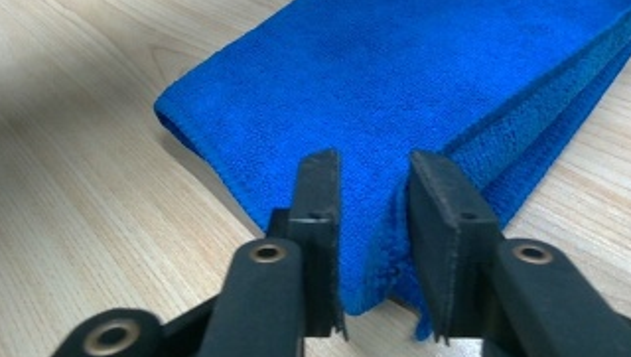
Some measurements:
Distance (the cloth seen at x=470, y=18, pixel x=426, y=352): 13.9 cm
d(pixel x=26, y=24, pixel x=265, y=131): 19.5 cm
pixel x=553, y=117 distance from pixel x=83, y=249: 17.8 cm
